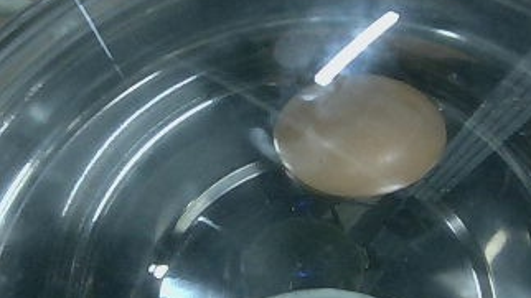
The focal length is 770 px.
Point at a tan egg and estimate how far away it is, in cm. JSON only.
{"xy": [358, 137], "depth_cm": 26.8}
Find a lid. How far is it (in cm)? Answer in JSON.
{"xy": [15, 279], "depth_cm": 23.2}
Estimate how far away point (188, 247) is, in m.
0.291
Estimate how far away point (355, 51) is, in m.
0.234
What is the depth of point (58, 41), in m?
0.200
